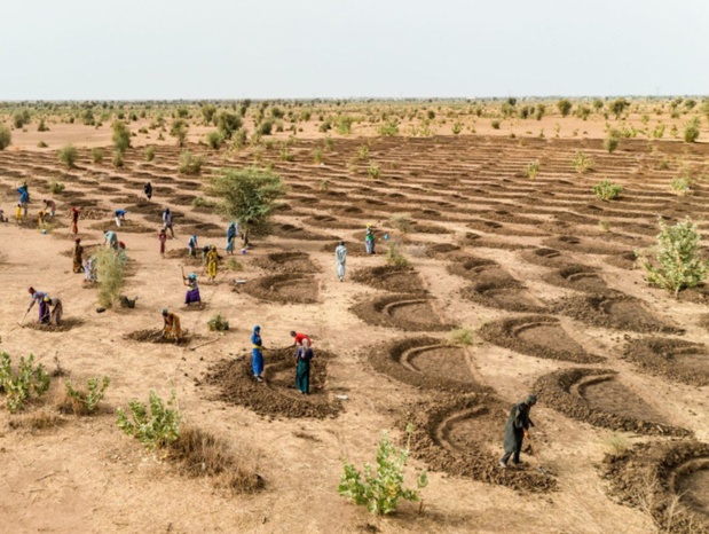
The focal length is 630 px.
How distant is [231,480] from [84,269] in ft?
44.3

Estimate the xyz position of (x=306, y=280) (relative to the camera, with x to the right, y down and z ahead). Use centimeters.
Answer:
(-155, 42, 2031)

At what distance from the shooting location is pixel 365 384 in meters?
12.9

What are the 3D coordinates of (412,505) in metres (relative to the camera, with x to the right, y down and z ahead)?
(0.82, 3.34, 8.84)

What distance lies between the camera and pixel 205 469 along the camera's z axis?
9.38 m

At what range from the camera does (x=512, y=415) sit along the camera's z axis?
9797mm

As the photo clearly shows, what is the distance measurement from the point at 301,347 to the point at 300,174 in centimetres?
3273

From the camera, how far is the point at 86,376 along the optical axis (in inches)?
496

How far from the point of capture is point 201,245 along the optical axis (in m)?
24.3

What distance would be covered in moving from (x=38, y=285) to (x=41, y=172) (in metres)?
28.0

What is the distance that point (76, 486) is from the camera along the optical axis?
898 cm

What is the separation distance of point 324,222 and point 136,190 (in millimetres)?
13841

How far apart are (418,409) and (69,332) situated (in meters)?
8.57

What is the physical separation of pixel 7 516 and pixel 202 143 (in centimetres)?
5717

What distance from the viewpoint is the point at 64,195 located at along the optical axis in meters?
34.7

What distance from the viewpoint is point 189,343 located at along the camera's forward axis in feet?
47.6

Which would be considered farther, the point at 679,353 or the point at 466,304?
the point at 466,304

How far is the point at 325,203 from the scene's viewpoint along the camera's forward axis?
110ft

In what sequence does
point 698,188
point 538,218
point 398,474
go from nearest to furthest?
point 398,474
point 538,218
point 698,188

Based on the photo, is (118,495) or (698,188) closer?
(118,495)

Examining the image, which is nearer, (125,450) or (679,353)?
(125,450)

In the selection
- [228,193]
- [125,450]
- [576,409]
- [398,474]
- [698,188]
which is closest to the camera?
[398,474]

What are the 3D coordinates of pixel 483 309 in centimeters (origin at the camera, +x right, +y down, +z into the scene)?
(365, 121, 1780)
